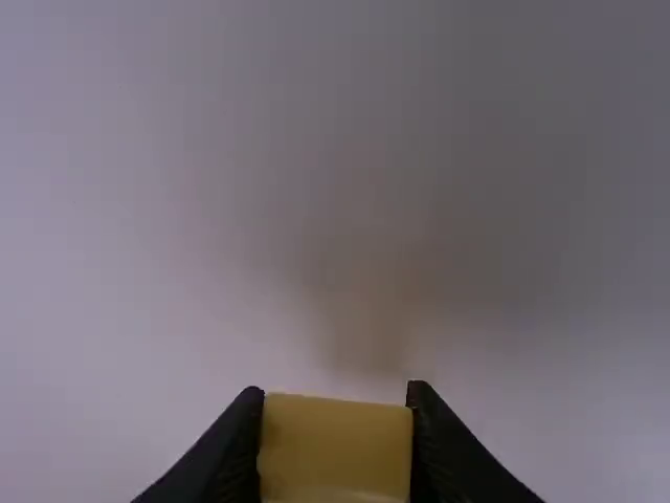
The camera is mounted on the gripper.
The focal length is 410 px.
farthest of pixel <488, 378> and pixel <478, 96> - Pixel <488, 378>
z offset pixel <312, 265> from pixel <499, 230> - 0.020 m
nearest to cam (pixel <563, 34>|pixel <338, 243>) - Pixel <563, 34>
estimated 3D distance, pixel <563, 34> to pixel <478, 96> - 0.017 m
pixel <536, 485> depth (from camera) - 0.152 m
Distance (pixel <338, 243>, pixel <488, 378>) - 0.064 m
